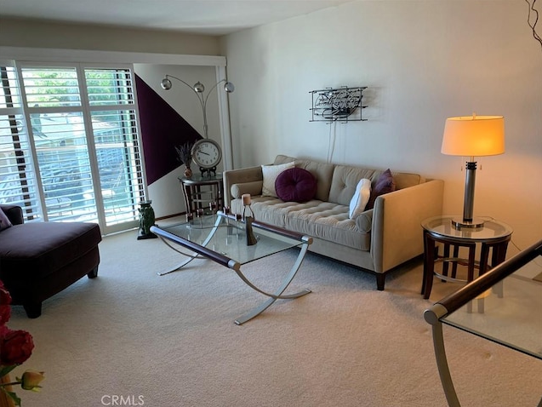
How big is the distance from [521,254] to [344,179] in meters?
2.33

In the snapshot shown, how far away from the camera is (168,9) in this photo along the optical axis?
3.69 m

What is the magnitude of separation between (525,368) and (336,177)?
2.27m

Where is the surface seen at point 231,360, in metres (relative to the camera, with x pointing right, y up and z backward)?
(-0.22, -0.89, -2.23)

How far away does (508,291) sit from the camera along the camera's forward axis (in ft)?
5.54

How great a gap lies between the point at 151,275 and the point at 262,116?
250 cm

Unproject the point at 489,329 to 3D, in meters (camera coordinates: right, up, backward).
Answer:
(0.78, -0.45, -1.41)

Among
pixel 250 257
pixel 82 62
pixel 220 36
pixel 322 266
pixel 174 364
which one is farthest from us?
pixel 220 36

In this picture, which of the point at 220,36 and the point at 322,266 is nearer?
the point at 322,266

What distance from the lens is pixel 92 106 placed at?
169 inches

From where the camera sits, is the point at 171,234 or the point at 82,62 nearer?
the point at 171,234

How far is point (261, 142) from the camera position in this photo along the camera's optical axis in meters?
5.09

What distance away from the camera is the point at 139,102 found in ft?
15.7

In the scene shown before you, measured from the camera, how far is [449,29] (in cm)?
310

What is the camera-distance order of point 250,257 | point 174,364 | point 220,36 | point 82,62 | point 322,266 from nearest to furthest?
point 174,364, point 250,257, point 322,266, point 82,62, point 220,36

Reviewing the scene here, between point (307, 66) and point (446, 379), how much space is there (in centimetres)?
361

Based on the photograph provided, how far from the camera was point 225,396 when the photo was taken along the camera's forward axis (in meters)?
1.96

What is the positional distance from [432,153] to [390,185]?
0.53 metres

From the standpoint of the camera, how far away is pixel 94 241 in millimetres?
3364

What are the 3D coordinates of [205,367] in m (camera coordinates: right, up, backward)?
(-0.36, -0.91, -2.19)

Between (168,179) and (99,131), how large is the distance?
42.3 inches

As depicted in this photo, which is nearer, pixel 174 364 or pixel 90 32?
pixel 174 364

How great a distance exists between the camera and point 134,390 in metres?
2.03
